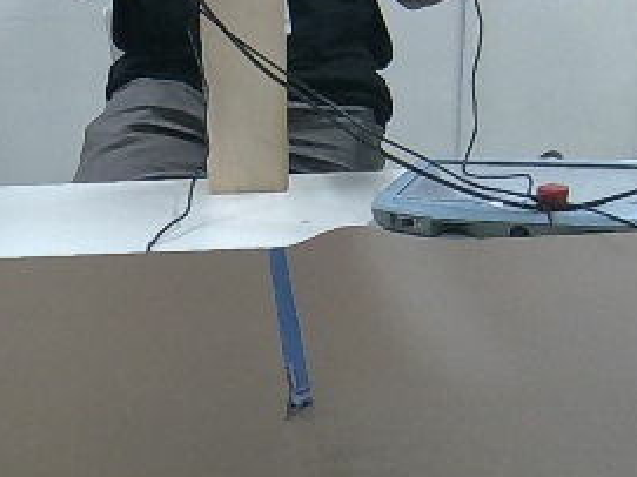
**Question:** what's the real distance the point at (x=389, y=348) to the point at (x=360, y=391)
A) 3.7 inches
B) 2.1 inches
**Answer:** B) 2.1 inches

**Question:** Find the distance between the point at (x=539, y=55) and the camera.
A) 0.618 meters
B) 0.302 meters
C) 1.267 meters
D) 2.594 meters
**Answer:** D) 2.594 meters

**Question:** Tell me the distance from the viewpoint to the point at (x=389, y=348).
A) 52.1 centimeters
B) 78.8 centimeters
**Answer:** A) 52.1 centimeters

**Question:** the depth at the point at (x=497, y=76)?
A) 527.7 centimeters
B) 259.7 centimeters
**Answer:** B) 259.7 centimeters

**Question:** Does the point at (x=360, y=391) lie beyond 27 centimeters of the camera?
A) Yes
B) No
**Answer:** A) Yes

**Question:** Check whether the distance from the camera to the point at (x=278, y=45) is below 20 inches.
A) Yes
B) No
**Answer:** B) No

